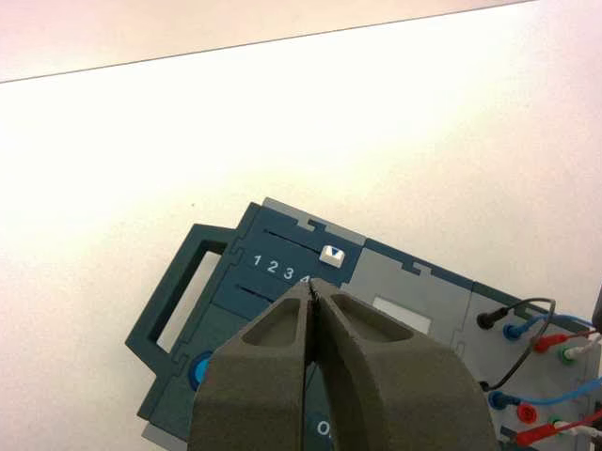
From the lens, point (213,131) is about 52 cm away.
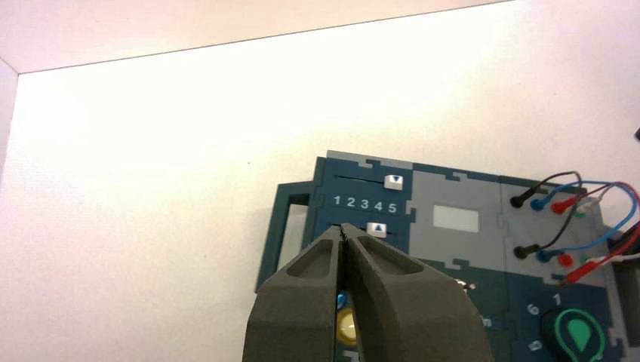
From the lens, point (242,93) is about 52 cm away.
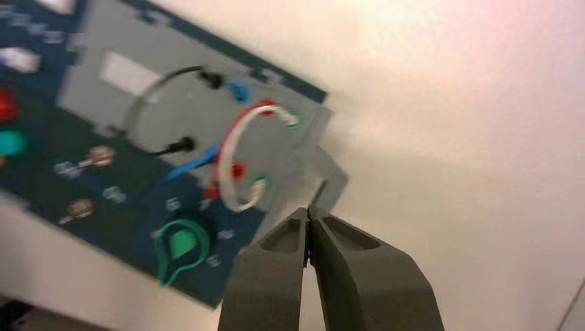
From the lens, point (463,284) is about 33 cm away.
